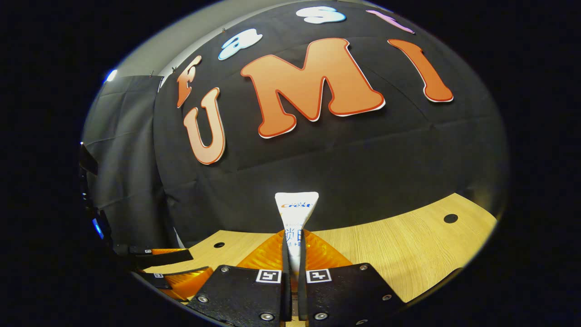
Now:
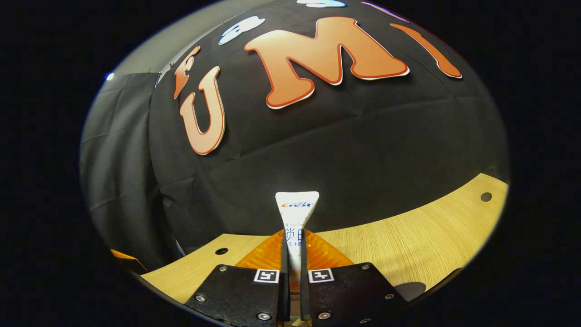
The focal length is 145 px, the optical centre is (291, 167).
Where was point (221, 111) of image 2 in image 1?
[222, 131]
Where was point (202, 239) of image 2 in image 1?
[202, 235]
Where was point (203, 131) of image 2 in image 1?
[206, 145]
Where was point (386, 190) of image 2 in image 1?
[349, 204]
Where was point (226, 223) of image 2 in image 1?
[224, 221]
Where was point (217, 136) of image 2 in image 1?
[218, 152]
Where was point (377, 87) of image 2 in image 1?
[351, 122]
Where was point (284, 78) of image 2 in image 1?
[273, 111]
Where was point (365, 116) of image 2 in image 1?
[335, 147]
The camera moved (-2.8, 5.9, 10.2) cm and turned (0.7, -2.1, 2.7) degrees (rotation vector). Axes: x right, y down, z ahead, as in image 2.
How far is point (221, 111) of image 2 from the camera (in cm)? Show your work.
In image 1: (222, 131)
Lens distortion: too large to triangulate
Depth ~ 35.2 cm
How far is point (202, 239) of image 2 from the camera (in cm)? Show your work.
In image 1: (202, 235)
Lens distortion: too large to triangulate
Depth ~ 50.4 cm
